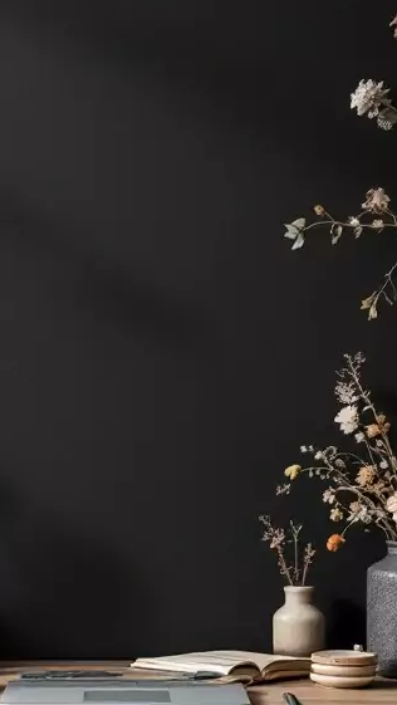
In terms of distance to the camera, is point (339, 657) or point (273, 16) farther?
point (273, 16)

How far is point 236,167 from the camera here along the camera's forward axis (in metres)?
2.82

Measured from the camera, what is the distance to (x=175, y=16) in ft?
9.30

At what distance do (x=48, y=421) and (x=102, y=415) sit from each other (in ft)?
0.38

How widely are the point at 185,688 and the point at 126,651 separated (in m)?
0.45

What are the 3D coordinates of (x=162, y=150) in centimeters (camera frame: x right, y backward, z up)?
(-8, -282, 43)

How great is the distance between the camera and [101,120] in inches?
111

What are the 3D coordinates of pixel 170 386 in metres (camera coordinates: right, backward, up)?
(-0.06, -2.80, -0.07)

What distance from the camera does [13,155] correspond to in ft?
9.19

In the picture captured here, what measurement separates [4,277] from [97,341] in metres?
0.24

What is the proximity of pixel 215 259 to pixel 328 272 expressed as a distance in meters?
0.24

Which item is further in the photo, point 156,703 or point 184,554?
point 184,554

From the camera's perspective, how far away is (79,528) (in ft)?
9.09

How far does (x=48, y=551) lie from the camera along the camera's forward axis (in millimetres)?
2767

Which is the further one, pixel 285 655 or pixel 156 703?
pixel 285 655

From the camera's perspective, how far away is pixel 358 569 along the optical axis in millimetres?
2792

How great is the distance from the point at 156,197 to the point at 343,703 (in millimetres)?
1124

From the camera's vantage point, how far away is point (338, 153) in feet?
9.30

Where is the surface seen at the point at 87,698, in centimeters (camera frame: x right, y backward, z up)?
(-19, -221, -58)

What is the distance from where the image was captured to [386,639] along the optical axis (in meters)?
2.54

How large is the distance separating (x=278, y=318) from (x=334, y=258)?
0.58 feet
